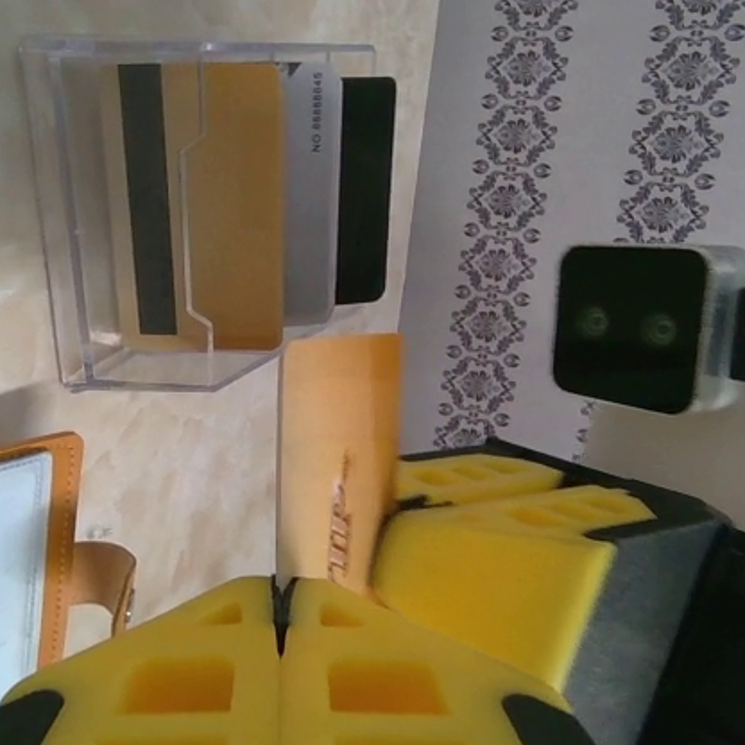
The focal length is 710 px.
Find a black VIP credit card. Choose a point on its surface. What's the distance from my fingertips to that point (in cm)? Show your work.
Where the fingertips would meet: at (282, 617), depth ≈ 9.4 cm
Black VIP credit card: at (369, 95), depth ≈ 25.2 cm
Forward = object depth - fingertip depth = 25.2 - 9.4 = 15.8 cm
Right of the fingertips ≈ 3.3 cm
Down from the fingertips ≈ -12.9 cm
Distance = sqrt(forward^2 + right^2 + down^2) = sqrt(15.8^2 + 3.3^2 + (-12.9)^2) = 20.7 cm
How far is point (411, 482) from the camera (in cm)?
14.8
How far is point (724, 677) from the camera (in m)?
0.147
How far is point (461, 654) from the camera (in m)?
0.071
